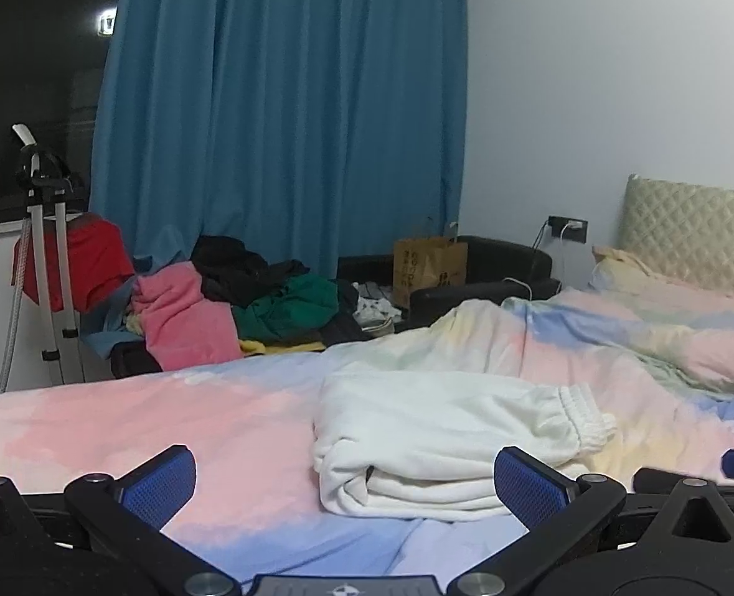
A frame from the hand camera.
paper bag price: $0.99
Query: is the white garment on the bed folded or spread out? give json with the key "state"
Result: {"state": "folded"}
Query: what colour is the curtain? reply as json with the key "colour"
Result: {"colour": "blue"}
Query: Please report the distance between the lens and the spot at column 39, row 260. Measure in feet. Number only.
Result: 3.4
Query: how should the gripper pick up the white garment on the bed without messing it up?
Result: grip all its layers together and lift slowly, keeping it level.
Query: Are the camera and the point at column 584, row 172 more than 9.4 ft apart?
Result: No
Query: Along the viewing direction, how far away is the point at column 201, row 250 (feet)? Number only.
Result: 5.6
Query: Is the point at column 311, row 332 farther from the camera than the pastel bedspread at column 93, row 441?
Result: Yes
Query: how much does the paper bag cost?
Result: $0.99
